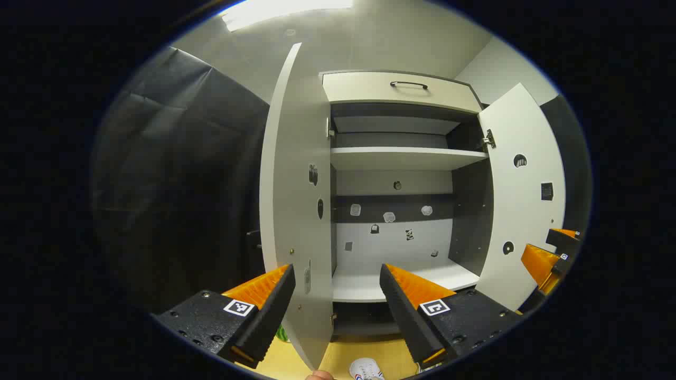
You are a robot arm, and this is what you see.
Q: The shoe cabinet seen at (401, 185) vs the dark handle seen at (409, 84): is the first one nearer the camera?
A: No.
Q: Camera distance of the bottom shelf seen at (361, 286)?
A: 46.3 cm.
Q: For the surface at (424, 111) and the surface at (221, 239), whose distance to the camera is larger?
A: The surface at (221, 239).
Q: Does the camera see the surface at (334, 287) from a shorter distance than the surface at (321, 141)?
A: No.
